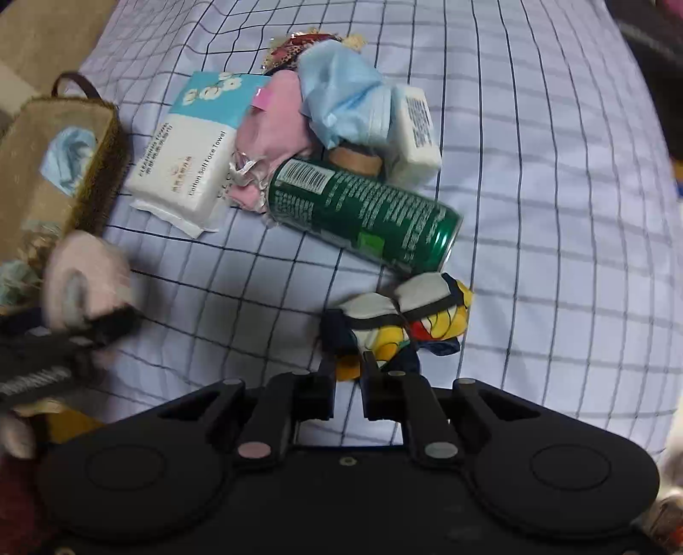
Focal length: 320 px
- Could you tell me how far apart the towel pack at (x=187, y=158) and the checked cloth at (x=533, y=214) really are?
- 27.3 centimetres
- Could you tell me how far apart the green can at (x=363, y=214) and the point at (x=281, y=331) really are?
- 10.2 centimetres
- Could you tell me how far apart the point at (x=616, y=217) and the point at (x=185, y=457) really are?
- 30.8 centimetres
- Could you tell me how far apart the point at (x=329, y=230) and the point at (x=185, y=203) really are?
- 11.4 centimetres
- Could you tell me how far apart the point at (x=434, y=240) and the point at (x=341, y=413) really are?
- 13.0 centimetres
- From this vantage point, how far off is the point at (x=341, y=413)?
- 20.7 centimetres
